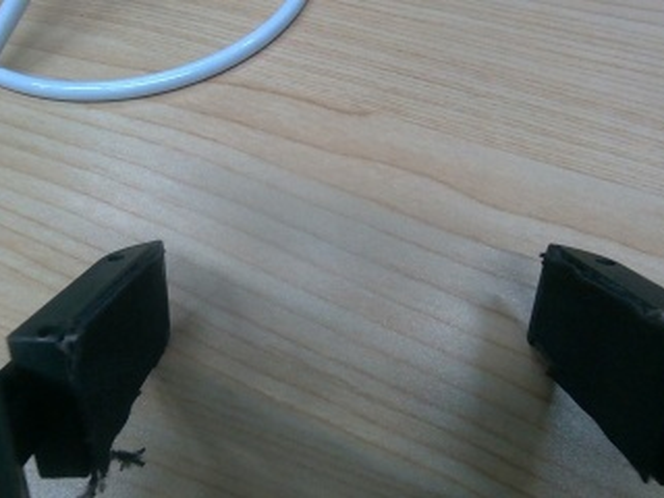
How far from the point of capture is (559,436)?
0.113 m

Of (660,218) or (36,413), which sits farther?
(660,218)

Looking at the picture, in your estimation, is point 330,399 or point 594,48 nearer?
point 330,399

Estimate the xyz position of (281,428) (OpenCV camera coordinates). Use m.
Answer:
(-0.013, 0.044, 0.111)

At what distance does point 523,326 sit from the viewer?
0.118 m

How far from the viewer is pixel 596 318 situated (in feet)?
0.263

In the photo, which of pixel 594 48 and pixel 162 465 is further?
pixel 594 48

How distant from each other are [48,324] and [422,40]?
5.51 inches

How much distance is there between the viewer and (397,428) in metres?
0.111

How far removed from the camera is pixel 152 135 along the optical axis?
140 mm

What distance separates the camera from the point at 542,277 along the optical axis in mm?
95

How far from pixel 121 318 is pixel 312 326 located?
5.5cm

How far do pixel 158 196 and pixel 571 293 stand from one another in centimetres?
10.9

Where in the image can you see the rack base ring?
[123,84]

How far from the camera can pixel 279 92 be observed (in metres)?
0.145

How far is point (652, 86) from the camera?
0.470 feet

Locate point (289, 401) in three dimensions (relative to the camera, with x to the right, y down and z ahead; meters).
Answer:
(-0.011, 0.038, 0.113)

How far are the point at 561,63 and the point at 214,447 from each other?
151 mm
